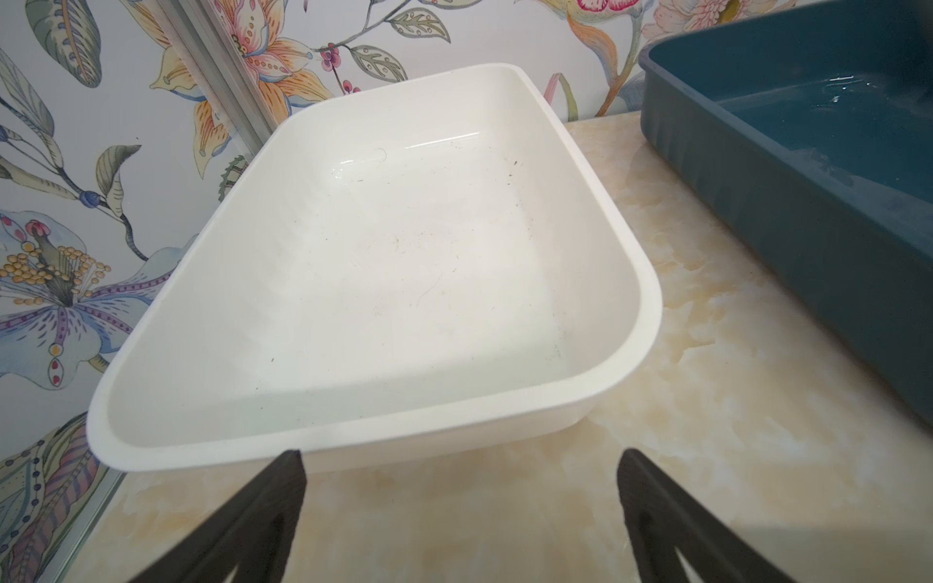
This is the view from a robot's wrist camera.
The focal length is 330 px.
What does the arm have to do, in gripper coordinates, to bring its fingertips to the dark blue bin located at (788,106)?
right 306 mm / up 89 mm / forward 281 mm

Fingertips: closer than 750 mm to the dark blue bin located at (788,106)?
yes

